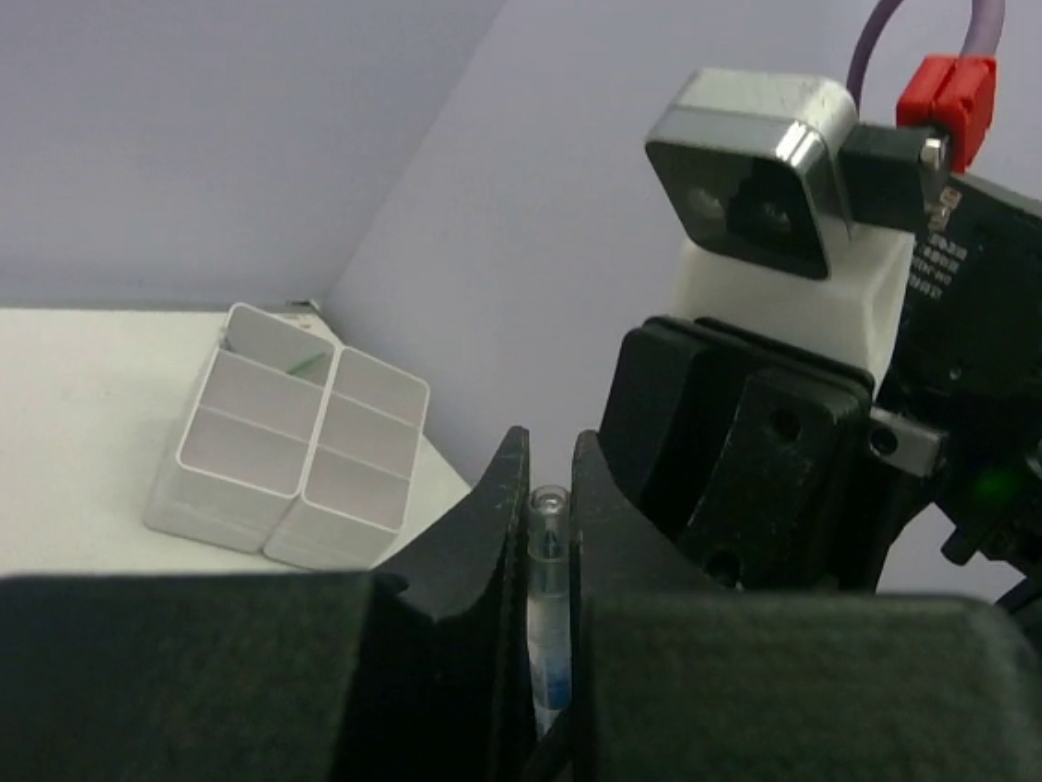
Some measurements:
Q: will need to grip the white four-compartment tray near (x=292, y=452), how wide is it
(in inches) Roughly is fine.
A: approximately 7 inches
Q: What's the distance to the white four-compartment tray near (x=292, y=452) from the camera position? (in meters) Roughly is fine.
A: approximately 0.59 meters
